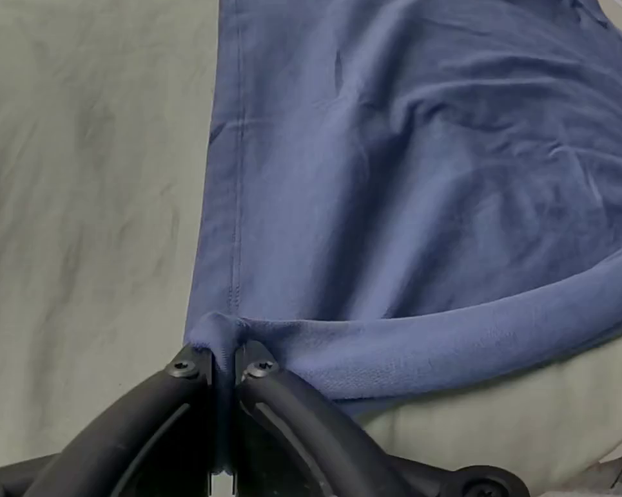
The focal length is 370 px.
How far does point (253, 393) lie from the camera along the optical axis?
8.6 cm

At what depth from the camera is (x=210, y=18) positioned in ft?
0.850

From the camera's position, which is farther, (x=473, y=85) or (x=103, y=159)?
(x=473, y=85)

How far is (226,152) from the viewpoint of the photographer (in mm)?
193

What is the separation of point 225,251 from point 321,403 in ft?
0.329

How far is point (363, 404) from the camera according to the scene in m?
0.144

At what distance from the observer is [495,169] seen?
0.205 metres

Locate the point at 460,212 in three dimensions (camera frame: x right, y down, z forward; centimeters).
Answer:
(7.9, -1.6, 18.5)

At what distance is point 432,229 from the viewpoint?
0.177 metres

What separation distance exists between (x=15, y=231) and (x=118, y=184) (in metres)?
0.065

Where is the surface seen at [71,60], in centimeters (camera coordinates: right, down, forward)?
(-18.5, -14.7, 21.8)

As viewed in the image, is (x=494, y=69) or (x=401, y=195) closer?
(x=401, y=195)

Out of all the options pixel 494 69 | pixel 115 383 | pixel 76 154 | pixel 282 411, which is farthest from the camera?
pixel 494 69

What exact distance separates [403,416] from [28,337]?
0.168m

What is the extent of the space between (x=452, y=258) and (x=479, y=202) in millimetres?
41

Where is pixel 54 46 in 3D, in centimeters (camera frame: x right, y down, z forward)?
(-21.5, -17.1, 22.5)

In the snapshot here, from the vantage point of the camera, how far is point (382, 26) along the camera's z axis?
26.2 cm

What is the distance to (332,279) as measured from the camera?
162mm

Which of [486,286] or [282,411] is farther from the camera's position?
[486,286]

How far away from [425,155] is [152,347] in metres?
0.173

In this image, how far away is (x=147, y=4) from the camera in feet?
0.872

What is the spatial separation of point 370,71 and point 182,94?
5.01 inches

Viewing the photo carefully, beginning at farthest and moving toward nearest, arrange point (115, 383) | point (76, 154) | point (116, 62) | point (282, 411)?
1. point (116, 62)
2. point (76, 154)
3. point (115, 383)
4. point (282, 411)
